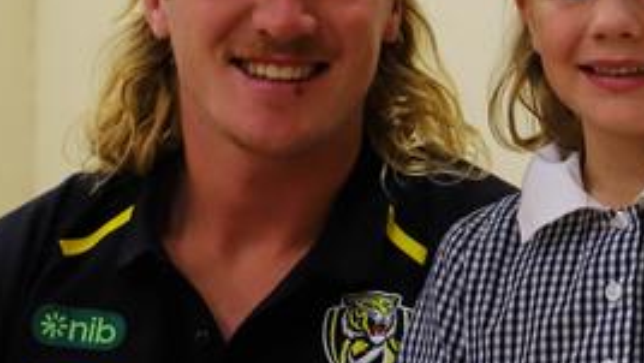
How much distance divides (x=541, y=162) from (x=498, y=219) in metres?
0.06

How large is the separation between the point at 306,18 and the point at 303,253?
23 cm

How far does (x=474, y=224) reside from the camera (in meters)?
1.78

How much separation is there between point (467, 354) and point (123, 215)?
0.42m

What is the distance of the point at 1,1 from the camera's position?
17.3 ft

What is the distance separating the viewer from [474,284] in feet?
5.67

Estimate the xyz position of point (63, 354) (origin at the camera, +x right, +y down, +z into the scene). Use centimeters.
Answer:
(-22, 15, 195)

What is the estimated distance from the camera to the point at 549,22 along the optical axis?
1654 millimetres

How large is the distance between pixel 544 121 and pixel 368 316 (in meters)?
0.25

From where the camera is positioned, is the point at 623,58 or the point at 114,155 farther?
the point at 114,155

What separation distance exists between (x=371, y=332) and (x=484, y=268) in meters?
0.22

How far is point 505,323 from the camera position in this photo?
1689 millimetres

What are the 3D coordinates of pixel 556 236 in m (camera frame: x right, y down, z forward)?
(0.17, 0.04, 1.70)

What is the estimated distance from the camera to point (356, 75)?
191cm

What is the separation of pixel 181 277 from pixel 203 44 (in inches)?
8.1

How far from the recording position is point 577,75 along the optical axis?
5.37 ft

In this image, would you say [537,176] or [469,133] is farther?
[469,133]

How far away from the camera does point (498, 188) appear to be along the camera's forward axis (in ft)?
6.61

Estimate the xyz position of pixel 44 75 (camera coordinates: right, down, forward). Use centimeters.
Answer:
(-64, -25, 533)

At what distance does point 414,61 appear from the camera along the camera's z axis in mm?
2068
